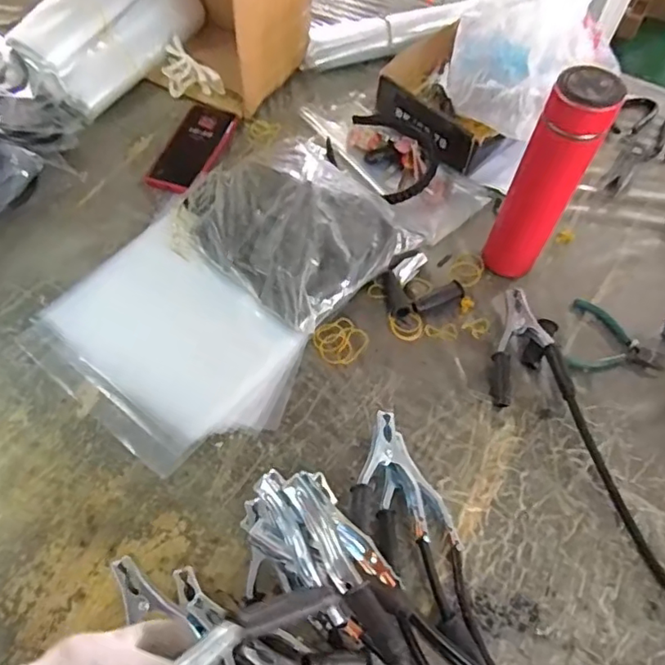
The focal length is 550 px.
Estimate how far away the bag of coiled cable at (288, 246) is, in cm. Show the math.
Edge pixels: (217, 166), (340, 309)
Physical size parallel to the image plane: about 23.6 cm
Size in pixels = sqrt((340 - 217)^2 + (309 - 166)^2) = 189 px
Distance = focal length * physical size / size in pixels = 550 * 23.6 / 189 = 68.7 cm
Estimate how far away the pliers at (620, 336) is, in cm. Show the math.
Edge pixels: (567, 361), (660, 361)
Physical size parallel to the image plane: about 11.1 cm
Size in pixels = 660 - 567 = 93 px
Distance = focal length * physical size / size in pixels = 550 * 11.1 / 93 = 65.6 cm
